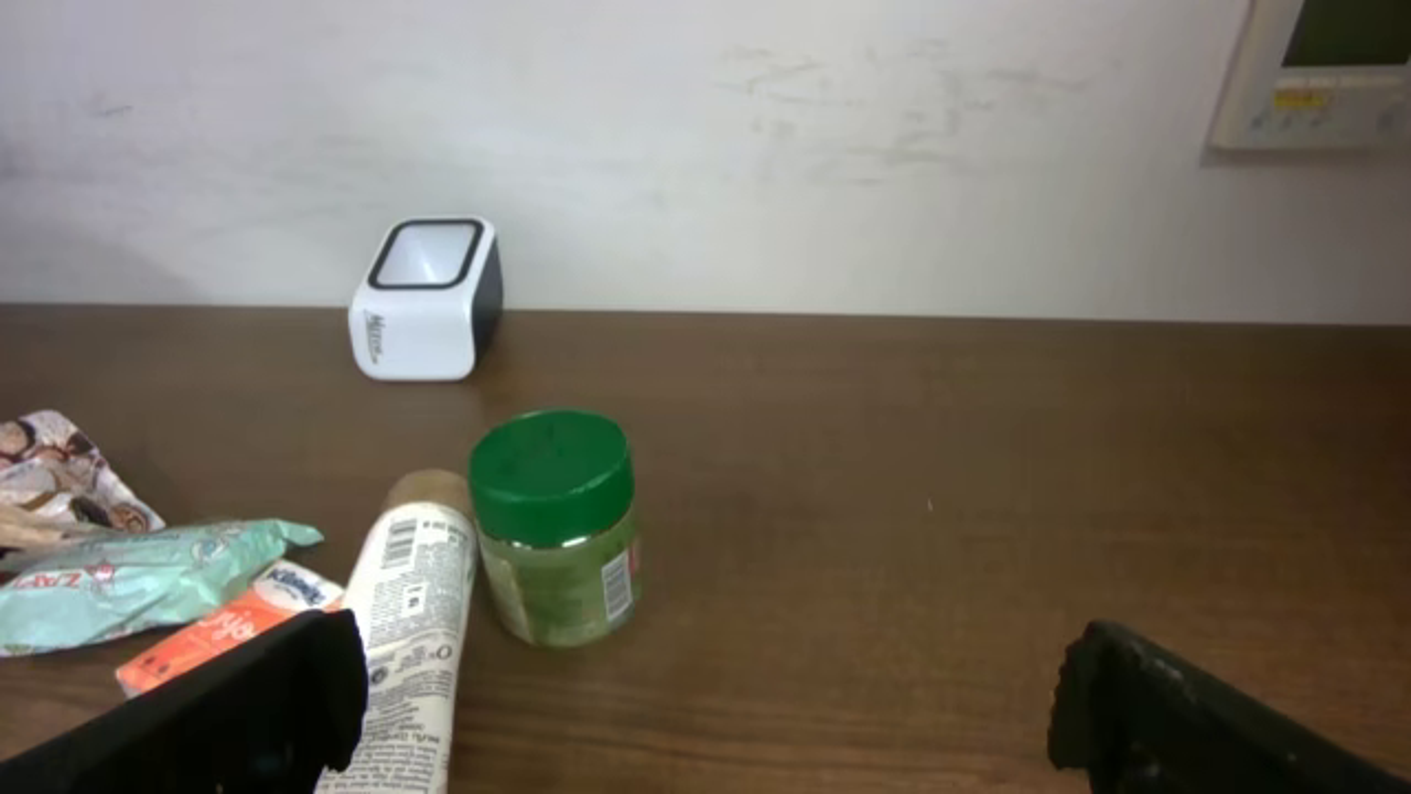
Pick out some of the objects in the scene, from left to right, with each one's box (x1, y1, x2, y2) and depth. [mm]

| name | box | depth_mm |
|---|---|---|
| light green plastic package | [0, 521, 322, 657] | 293 |
| orange box | [115, 560, 344, 697] | 303 |
| white electronic device | [348, 218, 503, 382] | 501 |
| jar with green lid | [467, 410, 639, 648] | 271 |
| white electronic device | [1210, 0, 1411, 150] | 492 |

